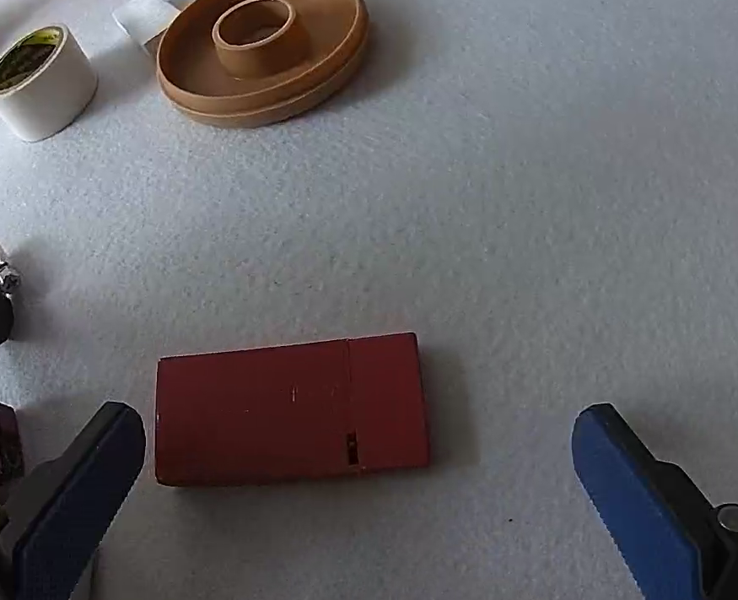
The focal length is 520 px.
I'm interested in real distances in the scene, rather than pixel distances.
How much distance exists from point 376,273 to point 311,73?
2.77 inches

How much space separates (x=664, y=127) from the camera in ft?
0.493

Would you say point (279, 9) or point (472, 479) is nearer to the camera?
point (472, 479)

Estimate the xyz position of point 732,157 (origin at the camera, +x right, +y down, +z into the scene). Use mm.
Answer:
(126, -46, 143)

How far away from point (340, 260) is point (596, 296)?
2.81 inches

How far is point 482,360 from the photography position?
12.8cm

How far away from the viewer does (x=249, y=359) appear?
0.411ft

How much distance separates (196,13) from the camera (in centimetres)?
18.4

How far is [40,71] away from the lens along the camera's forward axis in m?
0.161

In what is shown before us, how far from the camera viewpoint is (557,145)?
15.2 cm

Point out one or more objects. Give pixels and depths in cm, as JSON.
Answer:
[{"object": "flat red box", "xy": [292, 410], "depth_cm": 11.9}]

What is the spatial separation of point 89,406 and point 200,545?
53 millimetres

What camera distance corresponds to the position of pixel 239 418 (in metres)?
0.119

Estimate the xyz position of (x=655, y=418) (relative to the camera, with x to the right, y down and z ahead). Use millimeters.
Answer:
(73, 31, 116)

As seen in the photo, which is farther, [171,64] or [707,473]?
[171,64]

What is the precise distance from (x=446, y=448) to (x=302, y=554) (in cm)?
4.3

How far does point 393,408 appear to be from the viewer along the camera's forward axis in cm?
11.6

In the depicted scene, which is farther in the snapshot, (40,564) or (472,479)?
(472,479)
